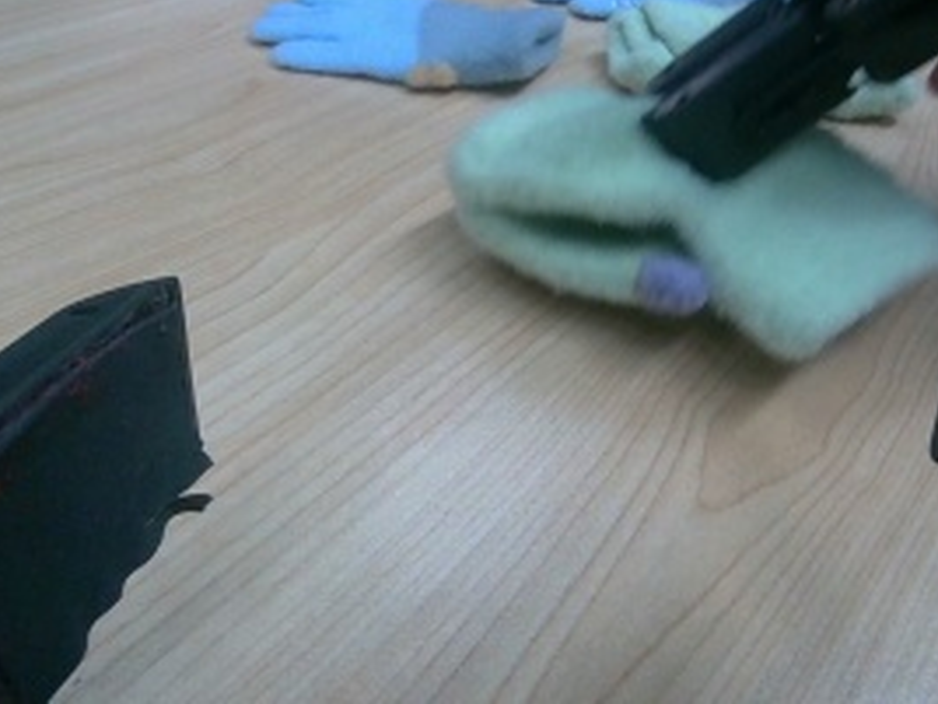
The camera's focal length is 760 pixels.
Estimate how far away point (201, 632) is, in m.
0.126
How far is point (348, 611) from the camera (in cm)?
13.1
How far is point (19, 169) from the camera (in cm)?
23.6
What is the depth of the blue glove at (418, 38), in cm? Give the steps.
Actual span ≈ 12.7 cm
Edge pixels: (261, 18), (553, 57)
Span in pixels = √((553 - 261)² + (57 - 18)²) = 295 px
Depth = focal length · actual span / span in pixels = 760 · 12.7 / 295 = 32.7 cm
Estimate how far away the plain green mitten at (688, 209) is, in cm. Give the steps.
Actual span ≈ 10.7 cm
Edge pixels: (466, 140), (910, 279)
Span in pixels = √((910 - 466)² + (279 - 140)²) = 465 px
Depth = focal length · actual span / span in pixels = 760 · 10.7 / 465 = 17.5 cm
